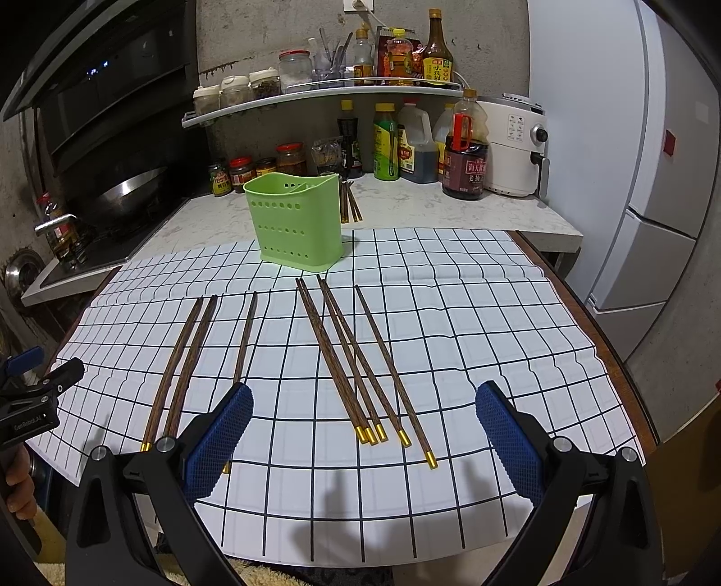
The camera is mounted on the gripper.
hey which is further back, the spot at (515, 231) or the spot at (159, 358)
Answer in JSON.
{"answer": "spot at (515, 231)"}
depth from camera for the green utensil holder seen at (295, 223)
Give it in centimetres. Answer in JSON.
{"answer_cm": 37.9}
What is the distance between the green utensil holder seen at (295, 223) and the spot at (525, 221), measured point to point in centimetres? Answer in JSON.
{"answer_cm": 53.8}
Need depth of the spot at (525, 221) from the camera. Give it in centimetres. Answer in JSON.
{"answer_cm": 57.4}
